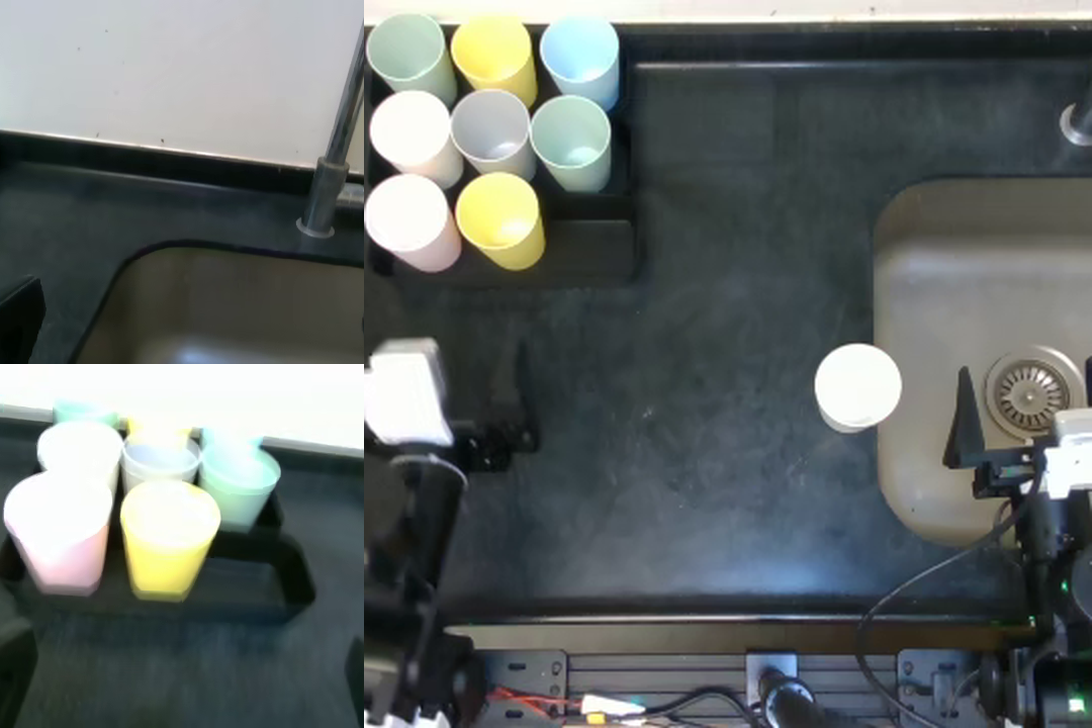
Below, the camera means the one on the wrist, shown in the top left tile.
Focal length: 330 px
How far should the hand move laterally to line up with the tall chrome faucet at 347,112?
Right by 16.1 cm
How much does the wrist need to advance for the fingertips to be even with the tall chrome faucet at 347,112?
31.2 cm
